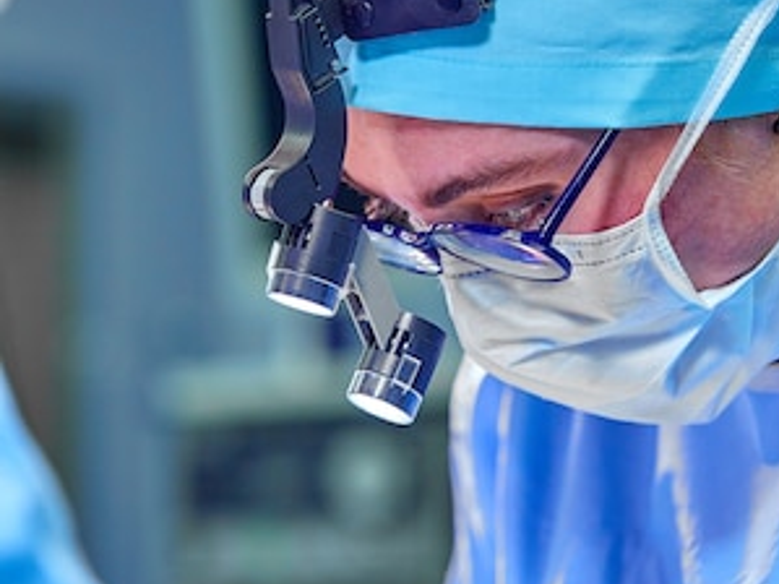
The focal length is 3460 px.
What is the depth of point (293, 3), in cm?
128.8
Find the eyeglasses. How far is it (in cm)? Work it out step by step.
Pixel: (488, 235)
Edges: (384, 262), (613, 142)
Size in the image = sqrt((613 - 384)^2 + (262 - 142)^2) = 259 px
Actual size ≈ 10.1 cm
Depth = focal length * actual size / size in the image = 3460 * 10.1 / 259 = 134.9 cm
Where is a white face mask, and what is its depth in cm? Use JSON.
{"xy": [639, 316], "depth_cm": 136.2}
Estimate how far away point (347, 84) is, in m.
1.33
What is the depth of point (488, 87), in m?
1.32
